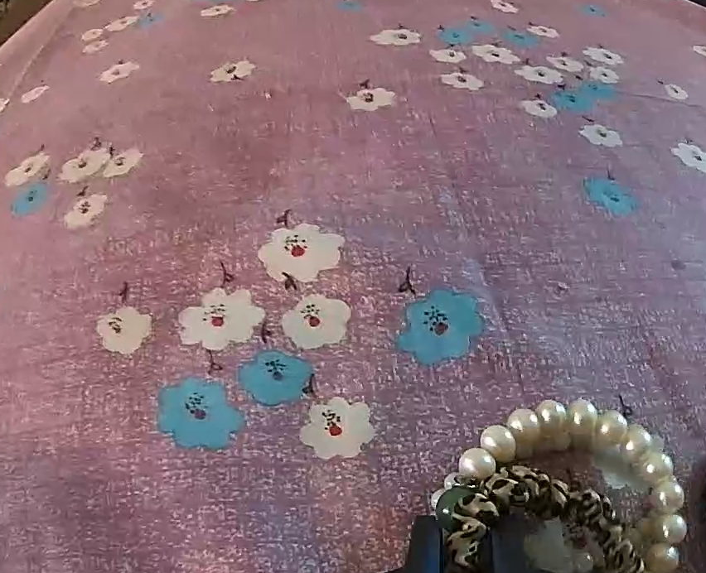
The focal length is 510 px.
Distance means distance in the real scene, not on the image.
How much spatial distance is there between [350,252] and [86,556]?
0.128 metres

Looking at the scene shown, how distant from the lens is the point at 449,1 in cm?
31.3

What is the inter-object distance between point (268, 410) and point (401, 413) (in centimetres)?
3.8

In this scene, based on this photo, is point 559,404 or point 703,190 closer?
point 559,404

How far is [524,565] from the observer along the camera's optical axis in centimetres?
8.5

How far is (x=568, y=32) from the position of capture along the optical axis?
29.4 centimetres

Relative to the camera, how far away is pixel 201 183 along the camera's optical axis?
20.0cm

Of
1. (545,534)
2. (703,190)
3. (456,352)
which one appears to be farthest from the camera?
(703,190)

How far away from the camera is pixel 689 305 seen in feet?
0.530

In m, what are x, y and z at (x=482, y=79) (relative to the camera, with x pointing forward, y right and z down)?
(0.246, 0.061, -0.110)

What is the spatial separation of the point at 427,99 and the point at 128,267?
15.0 cm

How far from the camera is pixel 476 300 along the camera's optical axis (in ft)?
0.533

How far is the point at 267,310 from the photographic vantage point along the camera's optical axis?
0.162m

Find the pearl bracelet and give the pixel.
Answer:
(602,443)

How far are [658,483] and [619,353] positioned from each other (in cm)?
4.9

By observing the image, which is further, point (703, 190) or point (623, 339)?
point (703, 190)

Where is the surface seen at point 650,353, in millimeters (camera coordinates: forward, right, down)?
(149, 99, 20)

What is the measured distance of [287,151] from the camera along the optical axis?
0.687 feet
